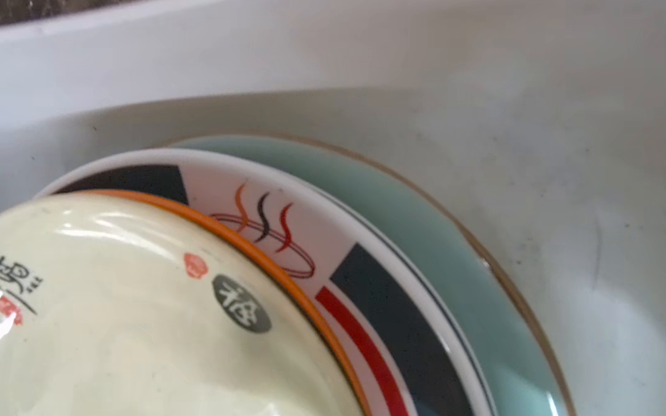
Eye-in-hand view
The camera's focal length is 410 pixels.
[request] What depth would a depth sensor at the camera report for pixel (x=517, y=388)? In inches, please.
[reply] 4.1 inches.
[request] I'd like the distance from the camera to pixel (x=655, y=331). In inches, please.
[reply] 5.0 inches.
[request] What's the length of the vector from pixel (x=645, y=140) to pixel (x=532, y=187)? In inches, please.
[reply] 1.2 inches.
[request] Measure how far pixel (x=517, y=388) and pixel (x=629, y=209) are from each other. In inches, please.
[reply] 2.4 inches.
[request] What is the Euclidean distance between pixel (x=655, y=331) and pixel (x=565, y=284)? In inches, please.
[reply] 1.1 inches.
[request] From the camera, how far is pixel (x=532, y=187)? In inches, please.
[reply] 5.1 inches.
